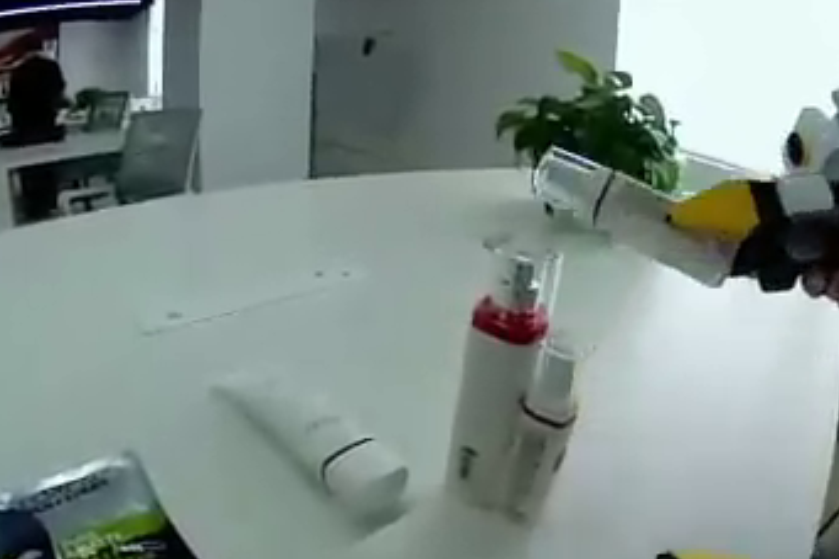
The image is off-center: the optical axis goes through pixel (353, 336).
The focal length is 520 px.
What is the 3D position of the potted plant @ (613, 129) relative to the camera, given as x, y, z in cm with axes x right, y down, z forward? Answer: [50.9, -37.9, 84.9]
Estimate the offset from the camera to the white tube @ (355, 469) in cm, expressed along x right, y down, z forward. Answer: [0.5, 8.4, 30.4]
